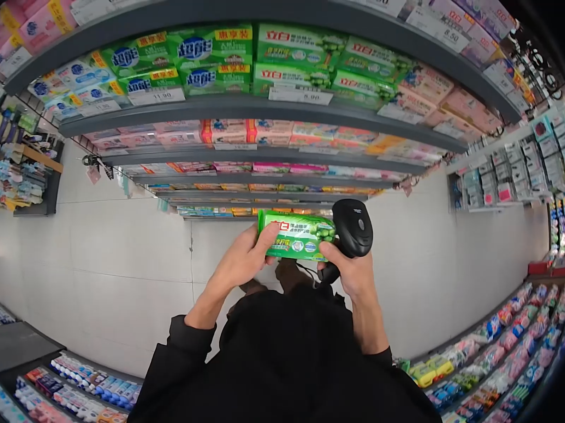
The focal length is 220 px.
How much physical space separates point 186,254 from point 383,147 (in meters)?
1.365

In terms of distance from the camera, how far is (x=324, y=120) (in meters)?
0.412

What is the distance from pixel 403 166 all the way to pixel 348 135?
280 millimetres

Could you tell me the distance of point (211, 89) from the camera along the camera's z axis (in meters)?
0.289

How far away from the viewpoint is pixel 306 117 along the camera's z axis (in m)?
0.404

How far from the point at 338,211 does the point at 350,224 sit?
3.0 centimetres

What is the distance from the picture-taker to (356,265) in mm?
322

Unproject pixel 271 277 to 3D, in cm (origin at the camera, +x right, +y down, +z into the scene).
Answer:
(-6.7, 42.2, 135.1)

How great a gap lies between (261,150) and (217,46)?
13.09 inches

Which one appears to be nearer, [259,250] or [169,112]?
[259,250]

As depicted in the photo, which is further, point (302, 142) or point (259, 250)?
point (302, 142)

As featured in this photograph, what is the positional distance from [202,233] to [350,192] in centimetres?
101.5

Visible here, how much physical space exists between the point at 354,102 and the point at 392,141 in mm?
185

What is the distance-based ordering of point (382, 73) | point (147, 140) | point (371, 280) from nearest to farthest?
point (382, 73), point (371, 280), point (147, 140)

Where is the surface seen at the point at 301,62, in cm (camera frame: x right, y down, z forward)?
(3.2, -20.4, 24.7)

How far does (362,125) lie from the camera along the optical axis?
41.3cm

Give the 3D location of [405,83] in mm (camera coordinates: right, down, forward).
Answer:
(218, -218, 283)

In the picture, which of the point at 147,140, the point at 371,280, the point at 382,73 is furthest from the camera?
the point at 147,140

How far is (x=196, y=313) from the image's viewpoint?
0.314 m

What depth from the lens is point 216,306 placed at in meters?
0.324

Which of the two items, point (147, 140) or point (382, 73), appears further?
point (147, 140)

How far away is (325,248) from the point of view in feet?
1.066

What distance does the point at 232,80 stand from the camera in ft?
0.905
